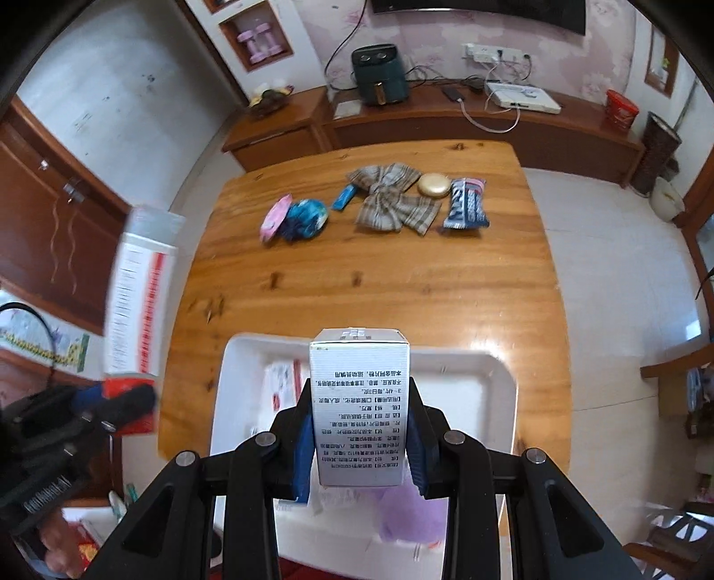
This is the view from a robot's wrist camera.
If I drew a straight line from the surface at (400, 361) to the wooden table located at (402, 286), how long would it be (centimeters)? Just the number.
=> 27.5
